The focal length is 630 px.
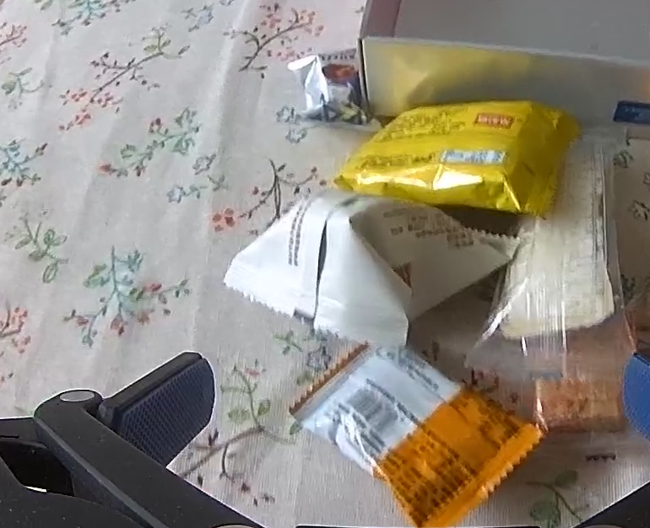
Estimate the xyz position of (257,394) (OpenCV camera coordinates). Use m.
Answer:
(-0.025, 0.048, 0.229)

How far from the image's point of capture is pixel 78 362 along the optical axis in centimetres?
24.6

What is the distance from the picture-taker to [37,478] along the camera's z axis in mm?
87

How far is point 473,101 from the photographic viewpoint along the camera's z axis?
259 millimetres

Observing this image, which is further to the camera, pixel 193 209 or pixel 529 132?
pixel 193 209

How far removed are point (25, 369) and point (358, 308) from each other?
15.3 centimetres

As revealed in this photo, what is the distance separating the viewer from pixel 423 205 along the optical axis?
0.212m

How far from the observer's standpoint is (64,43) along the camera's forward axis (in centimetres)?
35.2

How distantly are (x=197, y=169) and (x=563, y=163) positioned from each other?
6.37 inches

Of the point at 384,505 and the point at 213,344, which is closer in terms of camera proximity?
the point at 384,505

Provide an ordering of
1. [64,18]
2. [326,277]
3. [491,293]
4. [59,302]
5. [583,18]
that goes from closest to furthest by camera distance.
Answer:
1. [326,277]
2. [491,293]
3. [59,302]
4. [583,18]
5. [64,18]

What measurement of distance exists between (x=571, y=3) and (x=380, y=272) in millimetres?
216

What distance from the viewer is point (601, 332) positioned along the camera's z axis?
0.598 feet

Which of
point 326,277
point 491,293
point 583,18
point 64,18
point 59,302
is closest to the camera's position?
point 326,277

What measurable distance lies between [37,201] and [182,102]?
9.0 cm

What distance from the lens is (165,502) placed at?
71 mm

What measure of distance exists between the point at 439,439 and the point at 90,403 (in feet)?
0.419

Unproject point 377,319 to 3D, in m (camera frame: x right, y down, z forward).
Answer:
(0.016, 0.017, 0.195)

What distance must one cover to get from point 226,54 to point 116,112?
0.066 metres

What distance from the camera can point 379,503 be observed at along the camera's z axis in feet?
0.665

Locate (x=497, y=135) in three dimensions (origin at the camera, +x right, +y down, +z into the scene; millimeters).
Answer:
(61, -46, 216)

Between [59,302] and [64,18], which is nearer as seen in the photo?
[59,302]

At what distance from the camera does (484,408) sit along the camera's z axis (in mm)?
201
